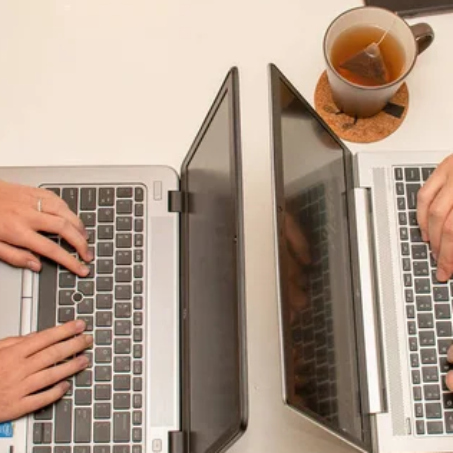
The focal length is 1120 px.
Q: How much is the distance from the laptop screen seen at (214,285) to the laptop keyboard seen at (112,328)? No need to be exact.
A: Just about 148 millimetres.
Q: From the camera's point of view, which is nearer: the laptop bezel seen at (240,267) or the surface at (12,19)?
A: the laptop bezel seen at (240,267)
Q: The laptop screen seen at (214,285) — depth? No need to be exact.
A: Its depth is about 1034 millimetres.
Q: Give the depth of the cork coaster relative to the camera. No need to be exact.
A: Somewhere near 1200 millimetres.
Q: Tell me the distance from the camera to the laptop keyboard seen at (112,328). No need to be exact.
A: Somewhere near 1125 millimetres.
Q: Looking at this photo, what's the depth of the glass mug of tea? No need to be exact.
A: 1164 millimetres from the camera.
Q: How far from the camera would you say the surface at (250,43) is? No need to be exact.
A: Around 1231 millimetres.
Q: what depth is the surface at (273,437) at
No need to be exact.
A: Roughly 1119 millimetres from the viewpoint.
